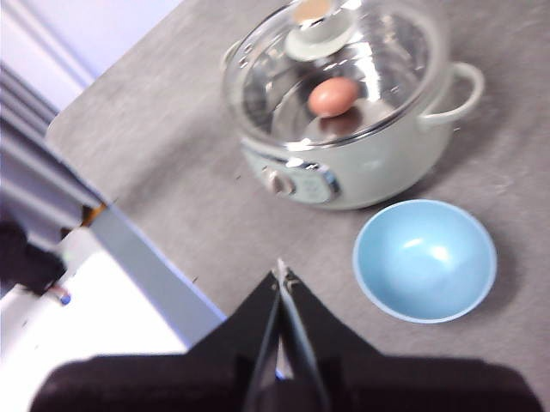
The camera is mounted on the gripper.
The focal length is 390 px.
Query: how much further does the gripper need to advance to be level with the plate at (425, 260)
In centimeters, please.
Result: About 22.9cm along the axis.
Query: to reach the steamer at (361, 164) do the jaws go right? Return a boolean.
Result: true
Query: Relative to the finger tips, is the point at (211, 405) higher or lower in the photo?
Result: In the photo, the point at (211, 405) appears lower than the finger tips.
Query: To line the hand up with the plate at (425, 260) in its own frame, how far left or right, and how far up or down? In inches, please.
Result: It's 5.7in to the right and 4.8in down.
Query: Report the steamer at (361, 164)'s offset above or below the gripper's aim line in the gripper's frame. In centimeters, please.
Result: Move the gripper 2.4cm down.
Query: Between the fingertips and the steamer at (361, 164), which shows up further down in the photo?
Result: The fingertips are further down in the photo.
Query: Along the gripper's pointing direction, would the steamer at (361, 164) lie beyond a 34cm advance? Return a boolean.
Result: false
